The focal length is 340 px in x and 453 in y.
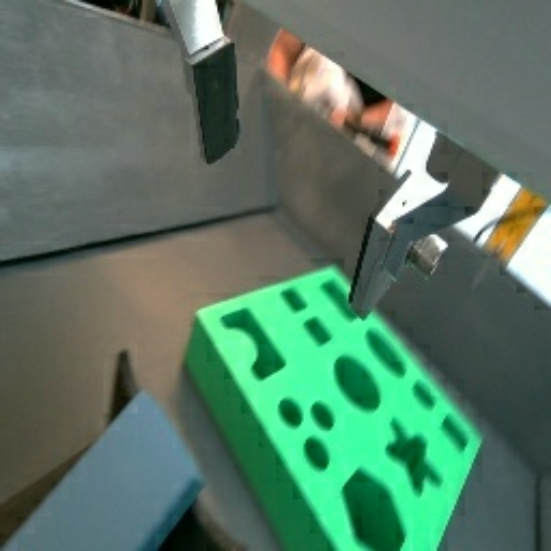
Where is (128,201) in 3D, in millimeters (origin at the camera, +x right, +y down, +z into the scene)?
(-170, -67, 402)

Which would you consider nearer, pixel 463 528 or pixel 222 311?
pixel 222 311

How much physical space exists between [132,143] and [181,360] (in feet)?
0.73

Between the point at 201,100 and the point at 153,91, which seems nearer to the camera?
the point at 201,100

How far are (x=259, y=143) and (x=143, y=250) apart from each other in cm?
28.9

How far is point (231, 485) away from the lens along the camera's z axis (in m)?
0.27

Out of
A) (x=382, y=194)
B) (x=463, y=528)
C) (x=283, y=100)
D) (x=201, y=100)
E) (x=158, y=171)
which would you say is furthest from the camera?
(x=283, y=100)

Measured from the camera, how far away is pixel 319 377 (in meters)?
0.32

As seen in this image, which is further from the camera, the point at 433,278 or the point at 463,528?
the point at 433,278

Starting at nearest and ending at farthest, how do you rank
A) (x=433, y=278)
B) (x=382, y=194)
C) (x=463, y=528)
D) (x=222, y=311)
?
1. (x=222, y=311)
2. (x=463, y=528)
3. (x=433, y=278)
4. (x=382, y=194)

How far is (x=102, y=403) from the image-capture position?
0.887 ft

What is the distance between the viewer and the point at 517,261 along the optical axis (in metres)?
0.49

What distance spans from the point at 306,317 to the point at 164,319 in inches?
5.96

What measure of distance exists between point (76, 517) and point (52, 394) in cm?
12.0

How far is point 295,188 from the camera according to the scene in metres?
0.61

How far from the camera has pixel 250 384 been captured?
0.28 meters

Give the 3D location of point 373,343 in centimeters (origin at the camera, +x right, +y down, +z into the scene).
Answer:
(12.9, 6.3, 41.4)

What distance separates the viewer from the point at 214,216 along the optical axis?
50.5 cm

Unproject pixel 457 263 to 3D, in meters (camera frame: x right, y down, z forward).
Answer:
(0.274, -0.013, 0.485)

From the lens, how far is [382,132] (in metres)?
0.58

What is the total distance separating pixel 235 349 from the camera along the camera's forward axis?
296mm

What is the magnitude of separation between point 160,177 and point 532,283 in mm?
540

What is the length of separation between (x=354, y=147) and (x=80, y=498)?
0.52m
